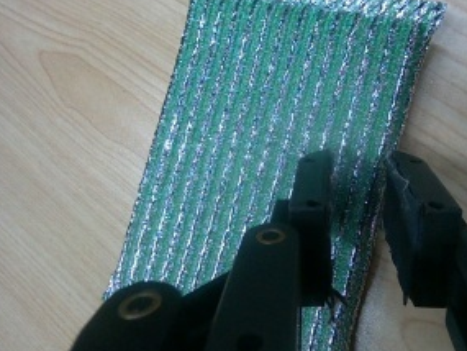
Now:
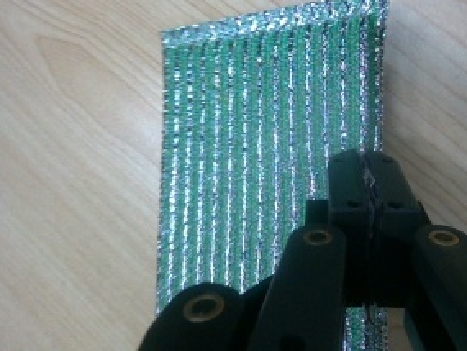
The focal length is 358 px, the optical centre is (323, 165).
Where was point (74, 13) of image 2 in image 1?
[72, 25]
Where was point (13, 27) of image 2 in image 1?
[18, 45]
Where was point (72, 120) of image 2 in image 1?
[73, 129]
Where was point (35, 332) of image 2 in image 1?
[43, 345]
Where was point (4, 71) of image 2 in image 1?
[10, 88]
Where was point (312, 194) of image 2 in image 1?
hidden
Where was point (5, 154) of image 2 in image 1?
[12, 169]
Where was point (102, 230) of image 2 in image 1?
[104, 236]
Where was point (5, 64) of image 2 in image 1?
[11, 81]
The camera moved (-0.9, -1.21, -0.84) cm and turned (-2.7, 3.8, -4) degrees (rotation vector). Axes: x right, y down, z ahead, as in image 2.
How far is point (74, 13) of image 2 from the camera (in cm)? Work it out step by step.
In image 1: (72, 25)
Lens distortion: small
With the camera's turn undone = (72, 25) rotated by (2.7, -3.8, 4) degrees = (41, -22)
Shift in y = -22 - 13 = -35 px
Pixels from centre = -22 - 165 = -187 px
Depth = (focal length * move down - pixels from centre * move ahead) / shift = (358 * (-1.21) - (-187) * (-0.84)) / (-35) = (-433.18 - 157.08) / (-35) = -590.26 / (-35) = 16.9 cm
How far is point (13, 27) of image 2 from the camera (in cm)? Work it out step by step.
In image 1: (18, 45)
Lens distortion: small
With the camera's turn undone = (18, 45) rotated by (2.7, -3.8, 4) degrees = (-21, -6)
Shift in x = -21 - 13 = -34 px
Pixels from centre = -21 - 323 = -344 px
Depth = (focal length * move right - pixels from centre * move ahead) / shift = (358 * (-0.9) - (-344) * (-0.84)) / (-34) = (-322.2 - 288.96) / (-34) = -611.16 / (-34) = 18.0 cm
